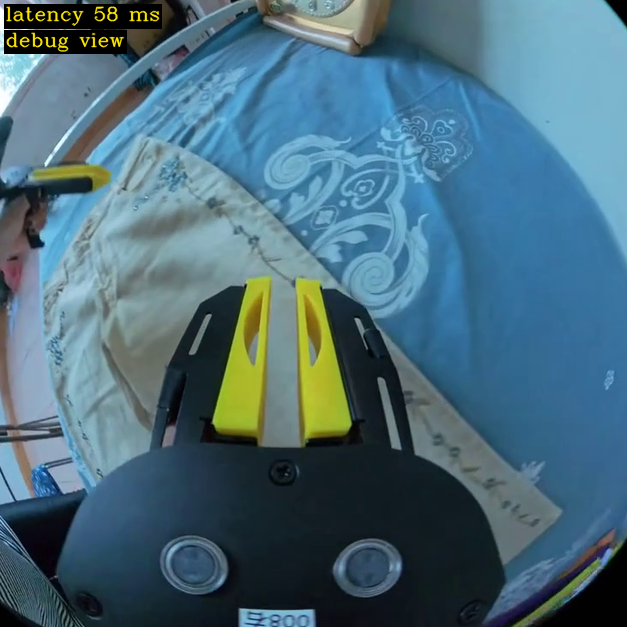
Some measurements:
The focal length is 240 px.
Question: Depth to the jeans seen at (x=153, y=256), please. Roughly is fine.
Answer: 25 cm.

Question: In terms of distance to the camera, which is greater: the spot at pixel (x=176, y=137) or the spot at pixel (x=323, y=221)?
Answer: That would be the spot at pixel (x=176, y=137).

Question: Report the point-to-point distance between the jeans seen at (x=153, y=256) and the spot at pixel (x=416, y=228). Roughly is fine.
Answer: Around 29 cm, point to point.

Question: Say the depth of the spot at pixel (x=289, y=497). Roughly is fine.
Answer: Somewhere near 4 cm.

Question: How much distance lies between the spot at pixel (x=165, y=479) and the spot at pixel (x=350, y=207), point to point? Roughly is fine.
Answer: It's about 23 cm.

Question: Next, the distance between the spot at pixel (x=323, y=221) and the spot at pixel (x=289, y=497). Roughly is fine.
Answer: That's roughly 21 cm.

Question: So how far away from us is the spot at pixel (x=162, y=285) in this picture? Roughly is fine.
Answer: The spot at pixel (x=162, y=285) sits about 24 cm away.

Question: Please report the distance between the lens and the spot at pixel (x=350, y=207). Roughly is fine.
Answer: Around 21 cm.

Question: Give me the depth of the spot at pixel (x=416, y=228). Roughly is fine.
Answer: Its depth is about 20 cm.

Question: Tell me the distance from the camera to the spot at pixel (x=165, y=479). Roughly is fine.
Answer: It's 4 cm away.

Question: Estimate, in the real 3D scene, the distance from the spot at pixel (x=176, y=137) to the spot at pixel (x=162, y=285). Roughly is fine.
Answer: Best guess: 25 cm.

